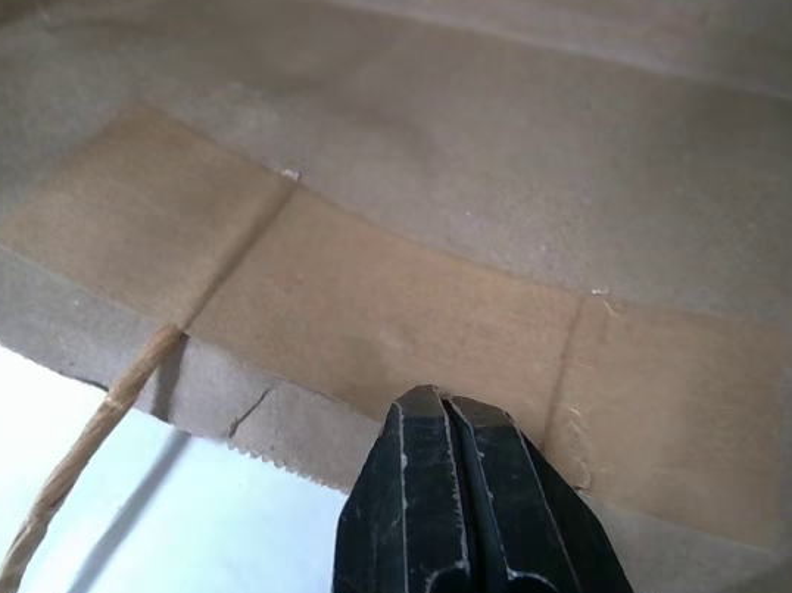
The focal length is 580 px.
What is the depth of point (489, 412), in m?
0.080
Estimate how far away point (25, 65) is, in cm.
14.0
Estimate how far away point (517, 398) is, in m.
0.107
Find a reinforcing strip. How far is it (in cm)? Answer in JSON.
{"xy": [376, 322], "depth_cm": 11.5}
